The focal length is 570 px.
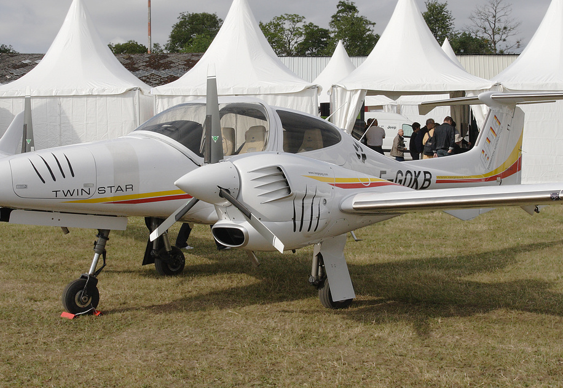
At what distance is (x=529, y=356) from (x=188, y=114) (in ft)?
13.5

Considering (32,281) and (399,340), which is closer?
(399,340)

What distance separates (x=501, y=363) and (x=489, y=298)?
1948mm

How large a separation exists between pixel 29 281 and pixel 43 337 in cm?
220

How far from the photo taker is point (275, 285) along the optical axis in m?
6.97

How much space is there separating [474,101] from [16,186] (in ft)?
20.8

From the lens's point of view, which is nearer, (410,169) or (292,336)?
(292,336)

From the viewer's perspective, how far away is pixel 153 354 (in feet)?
15.5

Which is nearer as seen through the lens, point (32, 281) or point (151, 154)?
point (151, 154)

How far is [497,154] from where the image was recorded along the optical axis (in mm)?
8551

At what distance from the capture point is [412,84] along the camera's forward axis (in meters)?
14.3

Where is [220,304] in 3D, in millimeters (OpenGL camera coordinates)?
(-667, -1204, -6214)

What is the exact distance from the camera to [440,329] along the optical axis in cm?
540

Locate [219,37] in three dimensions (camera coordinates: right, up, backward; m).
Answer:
(-1.71, 4.34, -15.55)

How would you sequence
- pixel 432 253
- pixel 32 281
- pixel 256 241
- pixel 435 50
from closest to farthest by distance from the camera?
pixel 256 241, pixel 32 281, pixel 432 253, pixel 435 50

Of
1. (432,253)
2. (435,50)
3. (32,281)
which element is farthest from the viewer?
(435,50)

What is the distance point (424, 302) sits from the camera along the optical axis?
6.29 meters

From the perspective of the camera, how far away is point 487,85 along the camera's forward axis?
46.8ft

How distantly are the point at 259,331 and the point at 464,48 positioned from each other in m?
69.3

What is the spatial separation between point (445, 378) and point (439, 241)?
560 cm

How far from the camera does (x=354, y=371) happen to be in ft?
14.4

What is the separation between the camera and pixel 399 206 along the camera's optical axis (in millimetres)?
5240

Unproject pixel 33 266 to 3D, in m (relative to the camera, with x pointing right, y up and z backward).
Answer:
(-3.37, -0.98, -7.73)
